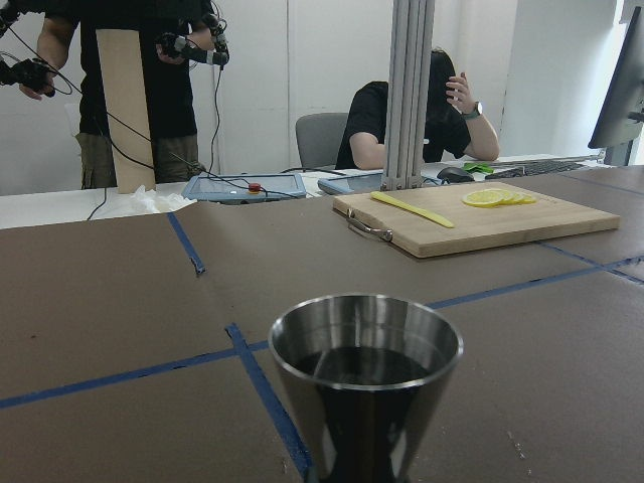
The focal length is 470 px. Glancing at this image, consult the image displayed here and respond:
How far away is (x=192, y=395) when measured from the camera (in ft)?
0.986

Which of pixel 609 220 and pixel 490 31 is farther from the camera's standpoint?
pixel 490 31

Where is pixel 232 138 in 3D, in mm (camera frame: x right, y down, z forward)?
(-502, -594, 2623)

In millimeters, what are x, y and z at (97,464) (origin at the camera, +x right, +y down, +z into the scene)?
(-119, 116, 247)

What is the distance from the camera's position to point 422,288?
45.6cm

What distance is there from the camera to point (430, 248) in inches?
20.74

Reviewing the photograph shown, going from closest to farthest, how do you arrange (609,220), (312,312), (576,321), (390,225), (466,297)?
(312,312) < (576,321) < (466,297) < (390,225) < (609,220)

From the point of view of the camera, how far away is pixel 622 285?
46.9 cm

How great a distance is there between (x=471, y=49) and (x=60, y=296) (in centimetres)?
271.3

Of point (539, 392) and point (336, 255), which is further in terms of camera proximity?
point (336, 255)

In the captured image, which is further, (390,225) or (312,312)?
(390,225)

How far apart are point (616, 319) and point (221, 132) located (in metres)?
2.426

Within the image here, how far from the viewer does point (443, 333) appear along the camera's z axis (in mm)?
209

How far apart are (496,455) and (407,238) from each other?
12.30 inches

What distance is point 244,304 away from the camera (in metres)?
0.421

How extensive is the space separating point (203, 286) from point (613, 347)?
1.167 ft

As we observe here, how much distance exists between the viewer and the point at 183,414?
284 mm

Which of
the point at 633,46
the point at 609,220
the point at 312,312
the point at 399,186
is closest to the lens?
the point at 312,312

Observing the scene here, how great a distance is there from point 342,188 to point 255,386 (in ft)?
2.980

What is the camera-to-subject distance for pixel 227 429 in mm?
272

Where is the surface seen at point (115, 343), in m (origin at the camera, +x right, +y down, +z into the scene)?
(-0.158, 0.076, 0.357)

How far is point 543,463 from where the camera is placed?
0.820 ft

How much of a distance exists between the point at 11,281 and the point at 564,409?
1.620ft
